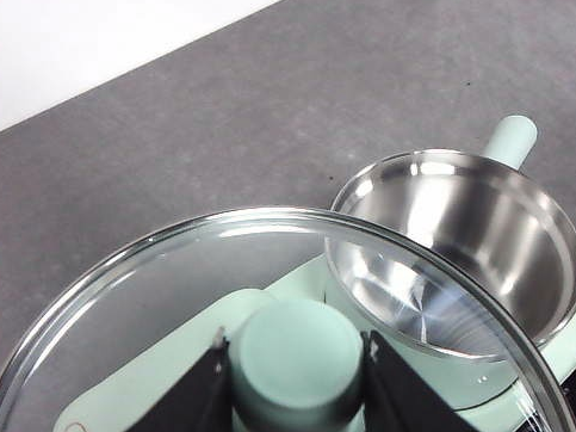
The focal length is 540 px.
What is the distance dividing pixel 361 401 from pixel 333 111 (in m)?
0.53

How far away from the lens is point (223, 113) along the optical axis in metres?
0.62

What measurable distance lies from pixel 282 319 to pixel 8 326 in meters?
0.43

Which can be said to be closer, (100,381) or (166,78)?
(100,381)

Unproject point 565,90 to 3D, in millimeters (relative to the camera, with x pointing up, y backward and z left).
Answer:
(147, -634, -325)

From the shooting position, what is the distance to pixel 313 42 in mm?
700

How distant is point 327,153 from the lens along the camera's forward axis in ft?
1.90

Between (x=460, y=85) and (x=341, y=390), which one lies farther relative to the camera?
(x=460, y=85)

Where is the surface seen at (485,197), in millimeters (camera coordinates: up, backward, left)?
(13, -376, -138)

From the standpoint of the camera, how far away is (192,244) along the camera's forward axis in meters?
0.18

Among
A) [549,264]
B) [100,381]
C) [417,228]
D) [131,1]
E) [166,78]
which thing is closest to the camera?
[100,381]

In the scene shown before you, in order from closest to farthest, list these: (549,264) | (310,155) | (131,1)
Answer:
(549,264) → (310,155) → (131,1)

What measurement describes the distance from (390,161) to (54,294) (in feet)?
1.04

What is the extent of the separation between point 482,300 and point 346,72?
529mm

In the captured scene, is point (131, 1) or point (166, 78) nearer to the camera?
point (131, 1)

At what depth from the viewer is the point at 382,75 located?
656 mm

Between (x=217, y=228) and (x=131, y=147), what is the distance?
441mm

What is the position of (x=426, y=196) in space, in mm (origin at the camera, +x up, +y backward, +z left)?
(14, -384, -98)

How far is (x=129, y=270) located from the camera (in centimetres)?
17.1

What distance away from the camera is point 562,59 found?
668mm

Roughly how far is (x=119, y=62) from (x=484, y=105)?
43.1cm

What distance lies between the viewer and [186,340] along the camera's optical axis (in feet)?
0.56

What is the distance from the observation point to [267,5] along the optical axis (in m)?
0.75
